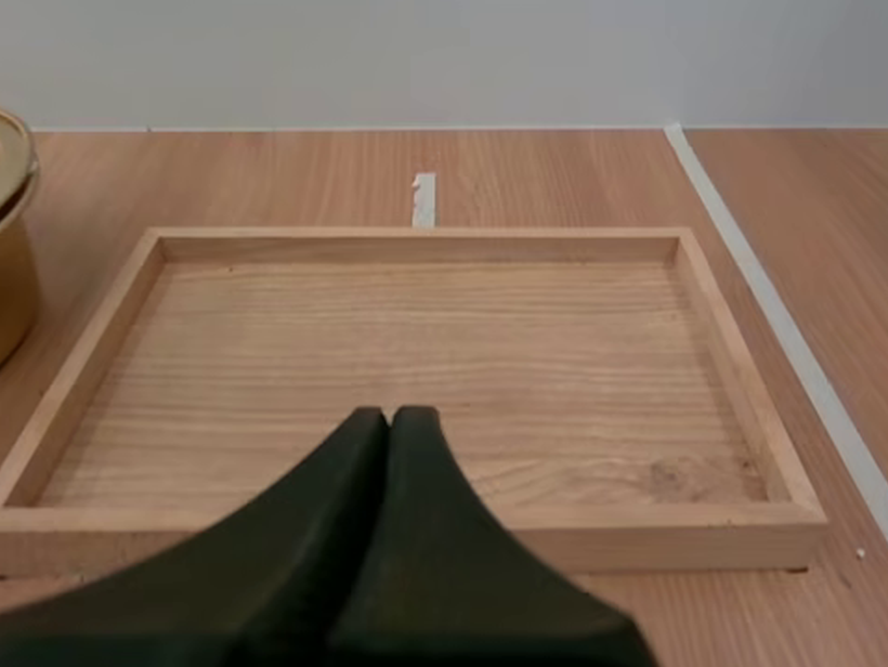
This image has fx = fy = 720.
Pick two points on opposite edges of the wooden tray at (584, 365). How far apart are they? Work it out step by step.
Actual size ≈ 26.1 cm
Edges: (40, 402), (769, 397)
Size in the image = sqrt((769 - 40)^2 + (402 - 397)^2) = 729 px
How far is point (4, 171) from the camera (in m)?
0.283
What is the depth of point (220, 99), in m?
0.465
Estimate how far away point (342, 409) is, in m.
0.273
